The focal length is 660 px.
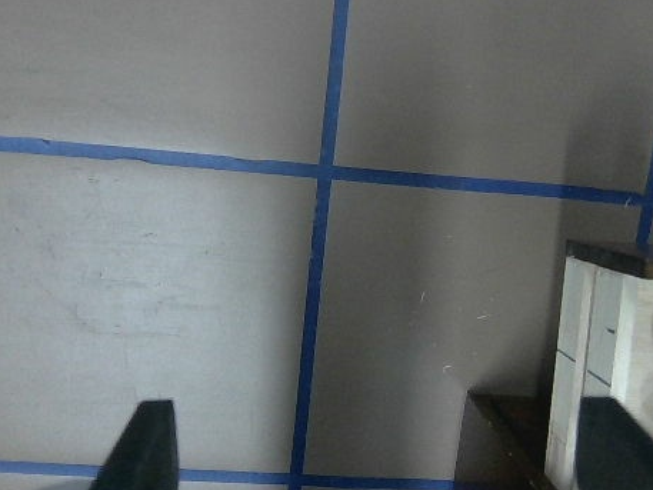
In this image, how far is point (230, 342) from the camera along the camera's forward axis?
1.509 ft

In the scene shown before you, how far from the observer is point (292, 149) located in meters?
0.437

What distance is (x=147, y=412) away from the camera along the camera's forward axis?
12.9 centimetres

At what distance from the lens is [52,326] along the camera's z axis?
0.446 m

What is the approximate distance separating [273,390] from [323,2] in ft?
0.873

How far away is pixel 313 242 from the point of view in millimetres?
451

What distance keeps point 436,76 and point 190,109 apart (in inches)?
6.41

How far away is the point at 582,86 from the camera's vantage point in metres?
0.453

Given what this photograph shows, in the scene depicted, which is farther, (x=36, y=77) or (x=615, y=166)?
(x=615, y=166)

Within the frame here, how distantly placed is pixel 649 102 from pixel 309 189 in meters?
0.247

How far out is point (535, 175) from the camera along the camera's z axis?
0.459 meters

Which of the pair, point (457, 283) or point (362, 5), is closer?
point (362, 5)

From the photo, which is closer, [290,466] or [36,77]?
[36,77]

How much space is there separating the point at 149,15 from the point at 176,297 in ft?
0.604

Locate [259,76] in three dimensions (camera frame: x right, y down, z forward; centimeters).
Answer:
(-4.3, -10.9, 42.6)

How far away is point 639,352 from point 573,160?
14.6 centimetres

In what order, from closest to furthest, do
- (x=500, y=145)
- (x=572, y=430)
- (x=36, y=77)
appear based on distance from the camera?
1. (x=572, y=430)
2. (x=36, y=77)
3. (x=500, y=145)

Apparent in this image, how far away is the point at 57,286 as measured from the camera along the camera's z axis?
441mm

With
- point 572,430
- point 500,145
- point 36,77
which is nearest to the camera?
point 572,430

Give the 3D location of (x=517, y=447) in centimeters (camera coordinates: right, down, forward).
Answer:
(12.0, 12.7, 41.4)

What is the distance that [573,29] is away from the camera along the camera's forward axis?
445 mm

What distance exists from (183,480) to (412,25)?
354mm

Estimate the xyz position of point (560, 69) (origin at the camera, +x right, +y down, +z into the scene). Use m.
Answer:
(0.159, -0.119, 0.448)
